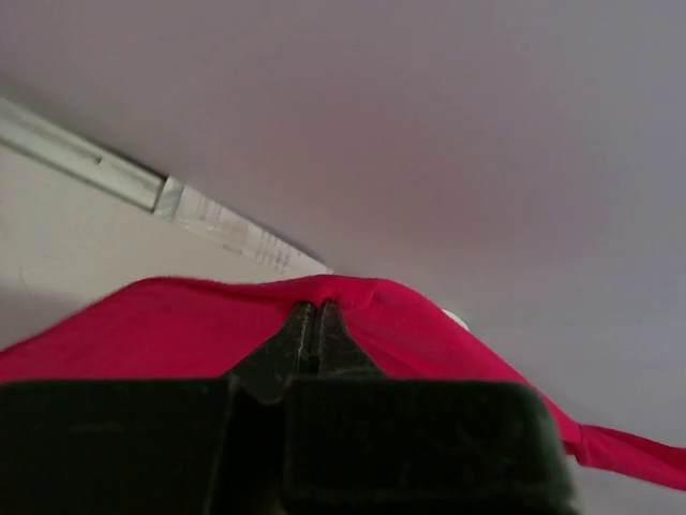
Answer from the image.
1. Which lies at the greater depth: the spot at pixel 477,427 or the spot at pixel 97,73? Reply in plain English.
Of the spot at pixel 477,427 and the spot at pixel 97,73, the one with the larger depth is the spot at pixel 97,73.
2. Say which is nearer to the lens: the spot at pixel 212,60 or the spot at pixel 551,248. Reply in plain English.
In the depth comparison of the spot at pixel 212,60 and the spot at pixel 551,248, the closer one is the spot at pixel 212,60.
3. the spot at pixel 160,138 or the spot at pixel 550,76 nearer to camera
Reply in plain English.
Between the spot at pixel 550,76 and the spot at pixel 160,138, the nearer to the camera turns out to be the spot at pixel 550,76.
4. Please give distance of the spot at pixel 477,427 from the spot at pixel 566,309. A rough figure will do. Reply in plain English.
The distance separating the spot at pixel 477,427 and the spot at pixel 566,309 is roughly 0.85m.
